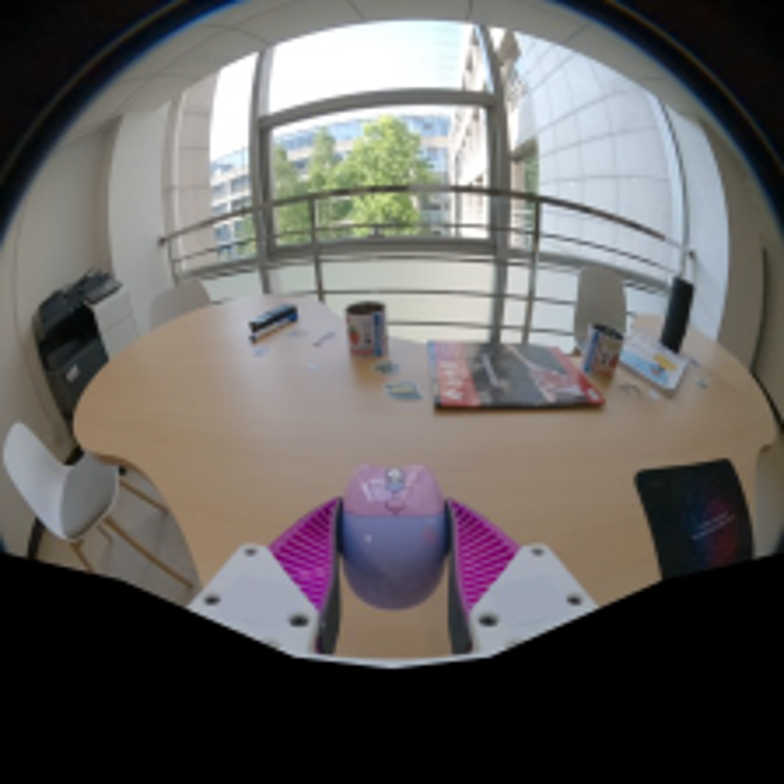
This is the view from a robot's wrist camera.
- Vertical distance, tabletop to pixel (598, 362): 3.1 cm.
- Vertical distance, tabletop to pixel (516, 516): 0.0 cm.
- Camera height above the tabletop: 25.6 cm.
